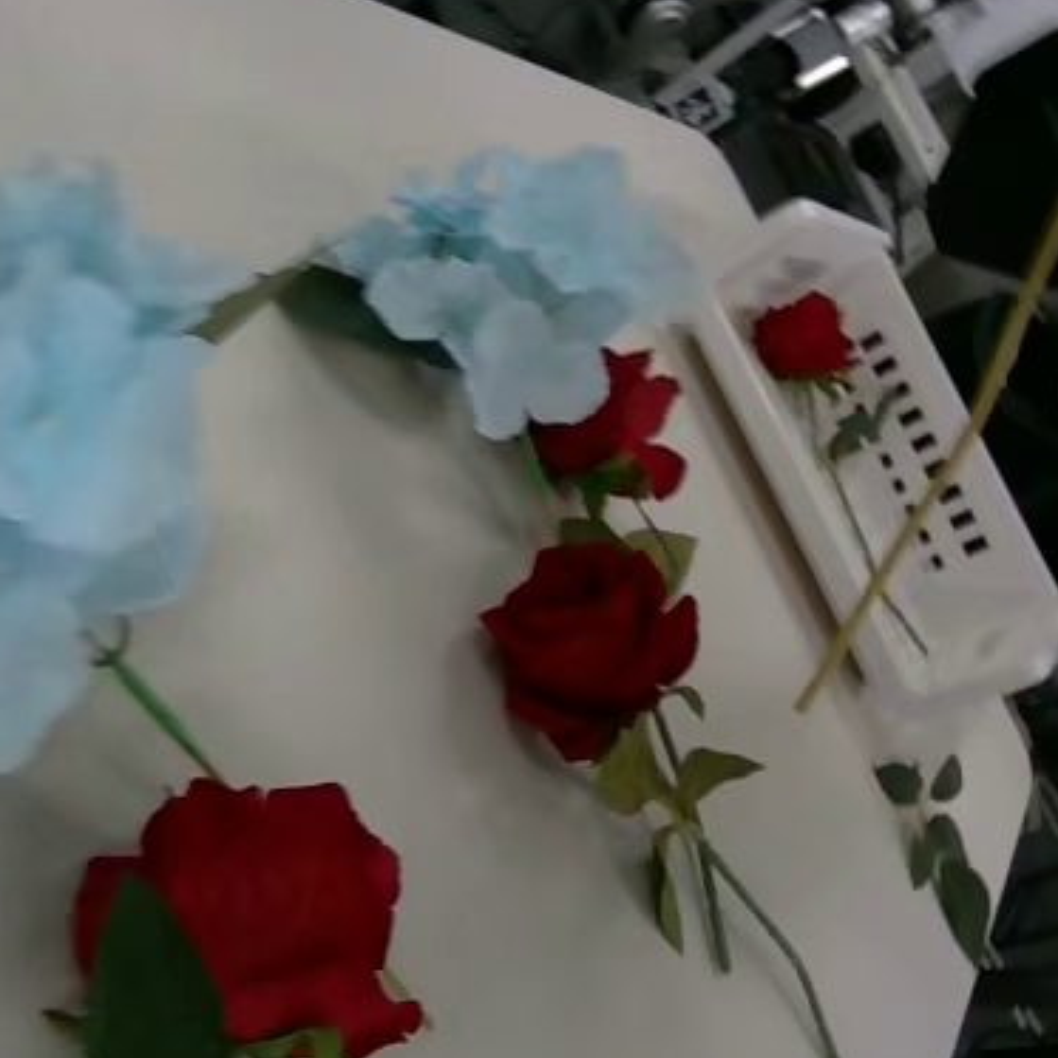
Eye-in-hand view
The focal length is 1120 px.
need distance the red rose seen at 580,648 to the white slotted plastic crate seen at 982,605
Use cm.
65.5 cm
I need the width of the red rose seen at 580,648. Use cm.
8.4 cm
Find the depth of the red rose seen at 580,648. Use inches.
17.4 in
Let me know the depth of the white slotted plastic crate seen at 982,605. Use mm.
958 mm
